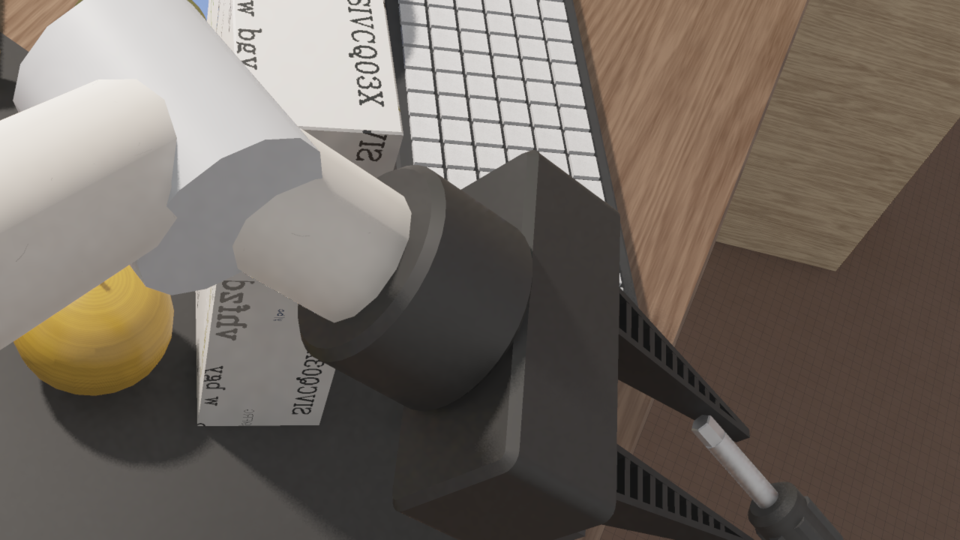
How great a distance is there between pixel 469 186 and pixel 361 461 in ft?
0.679

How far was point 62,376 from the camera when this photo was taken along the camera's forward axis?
543mm

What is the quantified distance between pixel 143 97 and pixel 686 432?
1389mm

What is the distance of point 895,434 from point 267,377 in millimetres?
1348

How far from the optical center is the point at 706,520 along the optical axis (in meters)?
0.451

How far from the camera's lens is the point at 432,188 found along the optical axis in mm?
368

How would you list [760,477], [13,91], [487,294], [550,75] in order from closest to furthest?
[487,294] → [760,477] → [13,91] → [550,75]

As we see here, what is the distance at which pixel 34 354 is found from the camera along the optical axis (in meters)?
0.541

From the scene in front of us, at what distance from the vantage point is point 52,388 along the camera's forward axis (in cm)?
57.9

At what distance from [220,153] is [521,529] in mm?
156

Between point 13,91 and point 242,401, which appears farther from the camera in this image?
point 13,91

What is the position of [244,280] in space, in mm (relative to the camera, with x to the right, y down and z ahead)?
(-94, 4, 494)

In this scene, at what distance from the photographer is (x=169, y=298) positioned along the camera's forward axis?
1.871 ft

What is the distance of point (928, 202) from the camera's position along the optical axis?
201.3 cm

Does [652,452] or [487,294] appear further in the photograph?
[652,452]

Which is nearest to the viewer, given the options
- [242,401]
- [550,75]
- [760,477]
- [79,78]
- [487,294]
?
[79,78]

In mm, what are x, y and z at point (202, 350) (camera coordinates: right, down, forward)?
(-126, 37, 561)

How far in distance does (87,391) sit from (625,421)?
0.892ft

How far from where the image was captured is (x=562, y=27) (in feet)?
2.606

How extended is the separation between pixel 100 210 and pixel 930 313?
1.764 m

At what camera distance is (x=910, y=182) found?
2.030 meters

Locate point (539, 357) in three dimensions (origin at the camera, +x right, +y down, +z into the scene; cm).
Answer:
(1.8, 2.7, 37.8)

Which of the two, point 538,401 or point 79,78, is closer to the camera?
point 79,78
